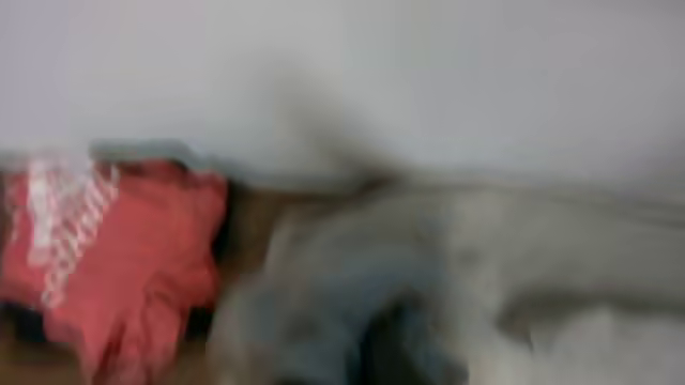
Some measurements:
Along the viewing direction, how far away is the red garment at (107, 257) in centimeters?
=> 35.1 cm
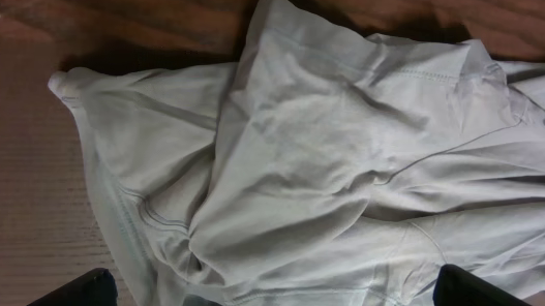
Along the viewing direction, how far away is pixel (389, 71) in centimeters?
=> 19.0 cm
